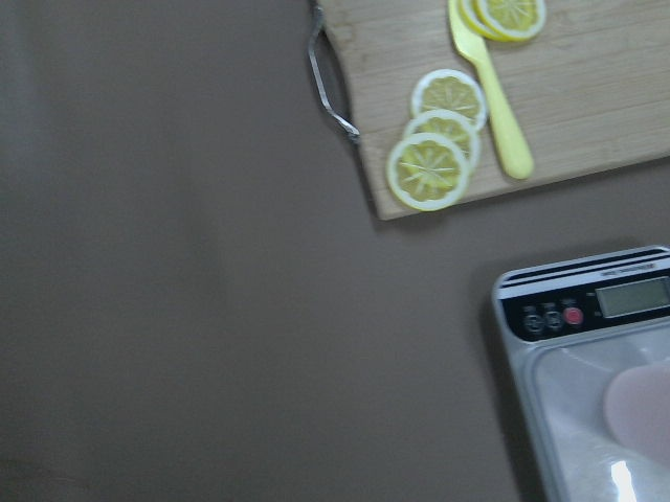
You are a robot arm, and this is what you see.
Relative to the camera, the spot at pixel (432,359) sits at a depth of 357 millimeters.
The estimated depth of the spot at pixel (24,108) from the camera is 379 millimeters.
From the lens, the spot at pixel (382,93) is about 372 millimeters away.
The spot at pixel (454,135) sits 361 millimeters from the camera.
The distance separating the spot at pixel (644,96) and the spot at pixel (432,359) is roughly 266 millimeters.
